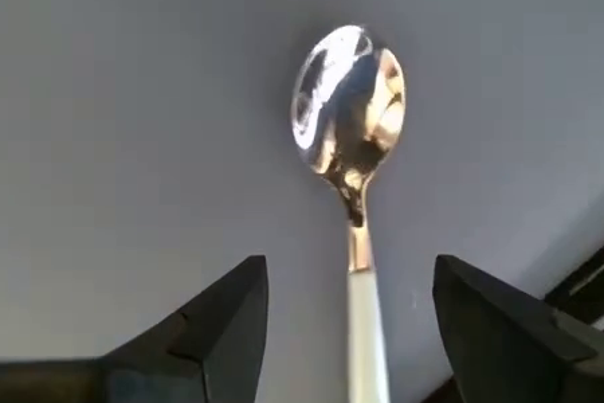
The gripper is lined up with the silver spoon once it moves 0.00 m to the right and 0.04 m up.
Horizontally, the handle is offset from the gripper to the right.
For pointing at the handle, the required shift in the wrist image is down.
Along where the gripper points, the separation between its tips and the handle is 0.03 m.
